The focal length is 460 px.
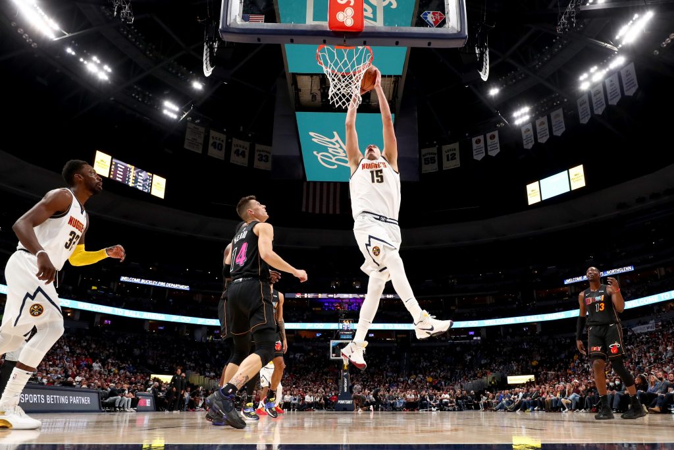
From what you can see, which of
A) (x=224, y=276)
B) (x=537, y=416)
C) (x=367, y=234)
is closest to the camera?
(x=367, y=234)

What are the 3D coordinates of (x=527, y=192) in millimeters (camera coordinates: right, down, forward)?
(11867, -2009, 28438)

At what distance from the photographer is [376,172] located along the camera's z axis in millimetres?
4754

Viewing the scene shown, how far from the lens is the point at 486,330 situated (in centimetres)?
3769

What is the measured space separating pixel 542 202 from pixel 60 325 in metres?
28.9

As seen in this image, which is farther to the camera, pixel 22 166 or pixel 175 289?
pixel 175 289

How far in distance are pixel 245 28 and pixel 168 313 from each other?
30245 mm

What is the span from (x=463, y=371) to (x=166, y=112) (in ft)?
87.3

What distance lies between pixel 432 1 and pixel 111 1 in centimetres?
1169

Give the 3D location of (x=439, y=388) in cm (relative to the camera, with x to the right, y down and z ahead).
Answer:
(711, 1134, 3173)

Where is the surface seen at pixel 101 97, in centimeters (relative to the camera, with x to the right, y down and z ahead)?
(-1118, -602, 2164)

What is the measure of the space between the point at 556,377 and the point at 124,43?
92.4 ft

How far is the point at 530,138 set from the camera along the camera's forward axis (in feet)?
75.7

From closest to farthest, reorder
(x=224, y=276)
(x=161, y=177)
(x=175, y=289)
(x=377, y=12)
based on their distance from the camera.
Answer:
(x=224, y=276) < (x=377, y=12) < (x=161, y=177) < (x=175, y=289)

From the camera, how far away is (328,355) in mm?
35531

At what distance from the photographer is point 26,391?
1067 cm

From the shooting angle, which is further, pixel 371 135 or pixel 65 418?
pixel 371 135

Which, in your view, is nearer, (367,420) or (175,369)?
(367,420)

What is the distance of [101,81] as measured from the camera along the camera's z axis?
2066 centimetres

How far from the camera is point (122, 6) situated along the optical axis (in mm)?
15180

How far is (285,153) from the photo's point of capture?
584 inches

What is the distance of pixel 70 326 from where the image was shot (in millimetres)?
28688

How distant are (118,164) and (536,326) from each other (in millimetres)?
32296
